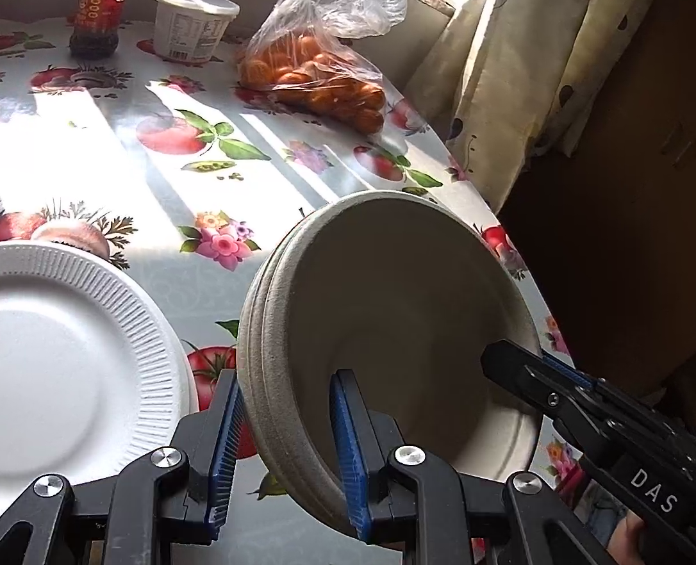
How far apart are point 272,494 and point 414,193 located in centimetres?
37.5

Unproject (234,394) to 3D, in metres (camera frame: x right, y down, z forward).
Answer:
(-0.031, 0.031, 0.103)

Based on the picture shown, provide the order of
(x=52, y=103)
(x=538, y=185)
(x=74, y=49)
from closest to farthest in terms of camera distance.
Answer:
(x=52, y=103) < (x=74, y=49) < (x=538, y=185)

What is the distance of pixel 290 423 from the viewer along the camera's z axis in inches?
3.73

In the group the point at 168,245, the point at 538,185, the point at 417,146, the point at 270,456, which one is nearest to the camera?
the point at 270,456

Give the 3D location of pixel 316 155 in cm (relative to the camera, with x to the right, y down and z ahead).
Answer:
(-3.2, -13.8, 41.2)

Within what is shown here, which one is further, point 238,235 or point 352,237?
point 238,235

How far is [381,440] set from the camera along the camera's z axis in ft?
0.29

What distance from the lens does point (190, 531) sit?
6.2 cm

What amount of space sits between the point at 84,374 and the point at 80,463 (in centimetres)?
4.7

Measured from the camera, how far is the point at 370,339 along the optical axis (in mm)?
174

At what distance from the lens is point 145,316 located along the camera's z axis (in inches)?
7.30

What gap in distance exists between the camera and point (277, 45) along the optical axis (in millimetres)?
427

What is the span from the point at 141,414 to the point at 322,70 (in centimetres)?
44.9

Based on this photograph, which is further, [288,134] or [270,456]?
[288,134]

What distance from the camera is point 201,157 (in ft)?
1.06

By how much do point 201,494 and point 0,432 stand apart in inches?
5.50

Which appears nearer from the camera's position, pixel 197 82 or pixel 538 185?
pixel 197 82

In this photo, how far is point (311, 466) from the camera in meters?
0.09

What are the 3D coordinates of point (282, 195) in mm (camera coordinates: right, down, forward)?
(-56, -77, 339)

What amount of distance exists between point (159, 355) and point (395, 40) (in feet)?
2.66

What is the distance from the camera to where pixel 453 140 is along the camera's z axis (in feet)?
2.14

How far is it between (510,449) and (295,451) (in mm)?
102
